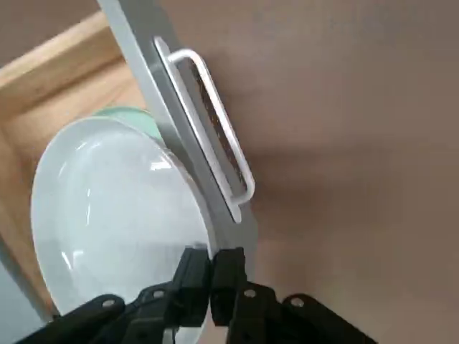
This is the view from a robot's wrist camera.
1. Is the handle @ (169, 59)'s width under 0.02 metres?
no
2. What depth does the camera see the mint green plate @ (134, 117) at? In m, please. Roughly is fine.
roughly 0.37 metres
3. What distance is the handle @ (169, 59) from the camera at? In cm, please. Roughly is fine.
roughly 27 centimetres
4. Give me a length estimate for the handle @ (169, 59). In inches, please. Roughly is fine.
roughly 7 inches
